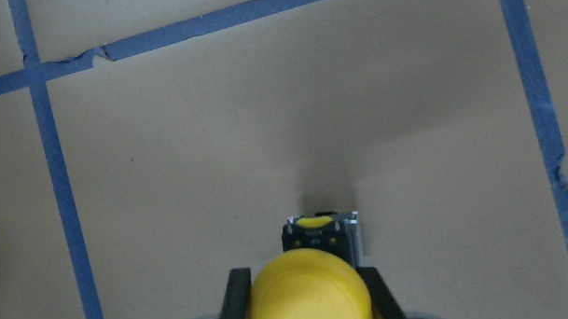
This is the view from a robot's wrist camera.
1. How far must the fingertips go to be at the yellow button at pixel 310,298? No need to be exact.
Approximately 1 inch.
